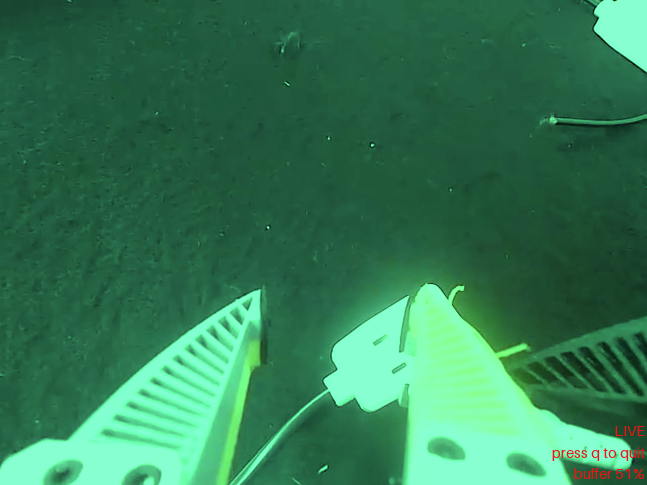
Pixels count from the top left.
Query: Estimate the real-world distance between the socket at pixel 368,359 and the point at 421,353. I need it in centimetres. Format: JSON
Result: {"answer_cm": 7.6}
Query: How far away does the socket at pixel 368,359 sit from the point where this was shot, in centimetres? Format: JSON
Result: {"answer_cm": 17.5}
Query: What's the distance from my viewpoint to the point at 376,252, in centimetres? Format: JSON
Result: {"answer_cm": 22.1}
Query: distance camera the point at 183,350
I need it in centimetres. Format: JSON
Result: {"answer_cm": 10.2}
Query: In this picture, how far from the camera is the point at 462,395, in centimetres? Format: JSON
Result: {"answer_cm": 8.7}
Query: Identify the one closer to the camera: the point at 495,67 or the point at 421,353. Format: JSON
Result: {"answer": "point at 421,353"}
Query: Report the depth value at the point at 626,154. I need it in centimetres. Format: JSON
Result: {"answer_cm": 25.0}
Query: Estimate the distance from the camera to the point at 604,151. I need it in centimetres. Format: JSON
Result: {"answer_cm": 25.1}
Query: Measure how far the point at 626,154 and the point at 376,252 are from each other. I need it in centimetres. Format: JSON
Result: {"answer_cm": 15.2}
